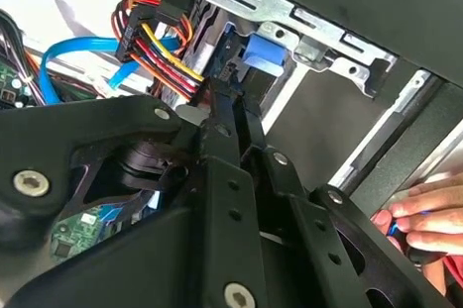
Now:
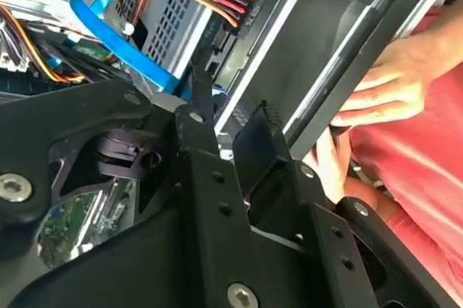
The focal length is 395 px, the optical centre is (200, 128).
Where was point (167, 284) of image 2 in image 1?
on the gripper
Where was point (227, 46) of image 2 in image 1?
hidden
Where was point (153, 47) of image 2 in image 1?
hidden
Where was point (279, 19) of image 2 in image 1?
[271, 110]
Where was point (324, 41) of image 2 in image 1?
[342, 144]
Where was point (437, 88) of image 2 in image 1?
out of view
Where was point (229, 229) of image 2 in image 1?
on the gripper
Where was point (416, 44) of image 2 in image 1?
out of view
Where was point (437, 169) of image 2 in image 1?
out of view
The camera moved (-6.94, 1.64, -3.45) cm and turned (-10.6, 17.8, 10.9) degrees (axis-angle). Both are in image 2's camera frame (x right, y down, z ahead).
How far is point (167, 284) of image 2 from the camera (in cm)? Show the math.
Match in image 1: it moves with the camera, so can't triangulate
Depth ≈ 6.8 cm
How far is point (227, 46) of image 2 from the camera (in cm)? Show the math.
Match in image 1: hidden, so can't triangulate
Depth ≈ 20.7 cm
